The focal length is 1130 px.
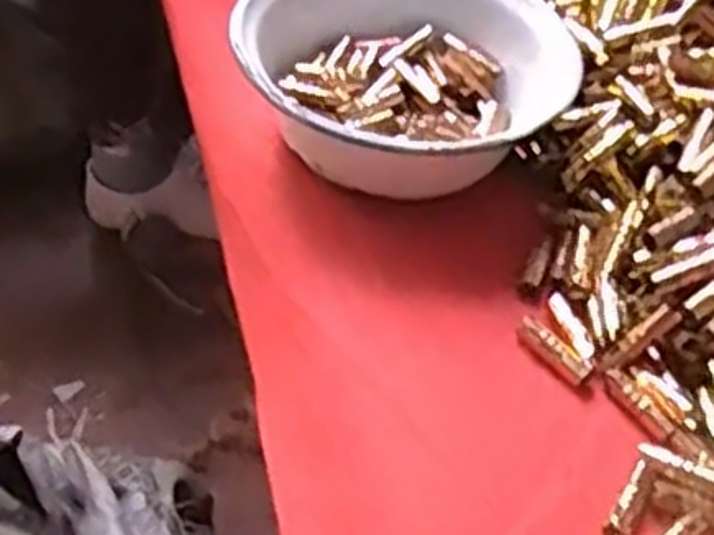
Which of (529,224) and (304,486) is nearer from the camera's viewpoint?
(304,486)

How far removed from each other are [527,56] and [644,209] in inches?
4.71

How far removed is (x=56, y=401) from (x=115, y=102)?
359mm

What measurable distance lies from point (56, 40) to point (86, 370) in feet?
1.194

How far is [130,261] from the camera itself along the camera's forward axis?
1.159 m

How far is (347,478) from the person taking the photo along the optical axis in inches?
18.29

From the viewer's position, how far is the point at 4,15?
1.174 metres

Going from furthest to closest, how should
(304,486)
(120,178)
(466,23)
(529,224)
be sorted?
(120,178), (466,23), (529,224), (304,486)

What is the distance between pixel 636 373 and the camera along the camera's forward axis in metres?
0.513

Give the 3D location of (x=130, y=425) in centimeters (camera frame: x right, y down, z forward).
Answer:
(-21.2, 14.8, 105.5)

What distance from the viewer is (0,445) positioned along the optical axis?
0.750 meters

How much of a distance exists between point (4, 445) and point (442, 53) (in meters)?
0.388

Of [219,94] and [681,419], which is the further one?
[219,94]

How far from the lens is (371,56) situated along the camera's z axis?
64.5cm

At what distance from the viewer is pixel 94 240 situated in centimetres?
120.7

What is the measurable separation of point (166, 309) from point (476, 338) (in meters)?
0.644

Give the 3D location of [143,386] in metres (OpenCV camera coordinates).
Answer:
(-0.203, 0.113, 1.073)

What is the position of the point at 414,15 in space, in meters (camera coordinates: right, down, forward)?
(0.033, -0.143, 0.643)

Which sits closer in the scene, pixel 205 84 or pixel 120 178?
pixel 205 84

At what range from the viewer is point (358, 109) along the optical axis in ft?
2.014

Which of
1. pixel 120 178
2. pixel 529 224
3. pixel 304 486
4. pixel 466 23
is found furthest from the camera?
pixel 120 178

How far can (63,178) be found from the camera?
126.5 centimetres

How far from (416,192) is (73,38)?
28.19 inches
